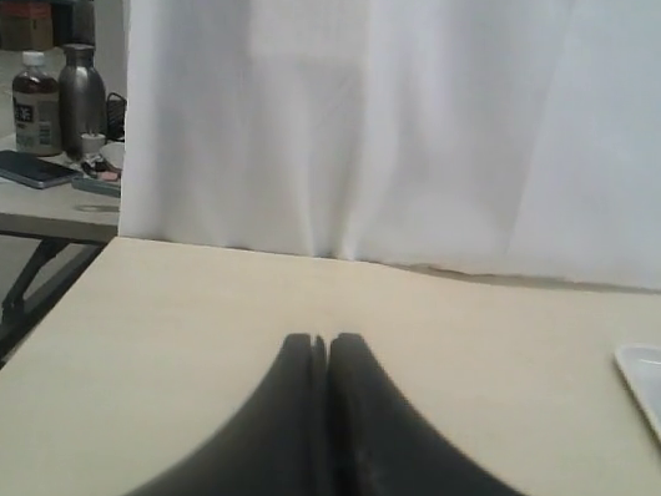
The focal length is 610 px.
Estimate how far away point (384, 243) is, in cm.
68.7
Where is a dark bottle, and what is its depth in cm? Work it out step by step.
Pixel: (36, 92)
Opposite edges: (33, 51), (39, 154)
Size in pixels = √((39 - 33)² + (154 - 51)²) = 103 px
Actual size ≈ 15.7 cm
Distance from the camera = focal length · actual size / size in pixels = 610 · 15.7 / 103 = 93.0 cm
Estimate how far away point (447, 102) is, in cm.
62.0
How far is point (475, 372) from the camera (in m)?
0.524
